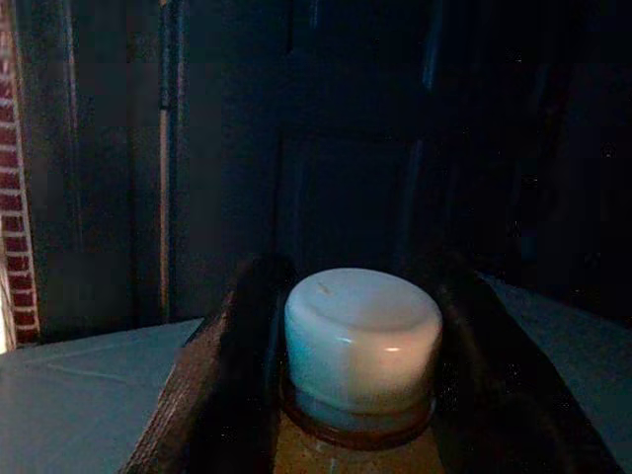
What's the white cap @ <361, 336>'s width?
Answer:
2.5 cm
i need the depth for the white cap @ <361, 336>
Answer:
6.4 cm
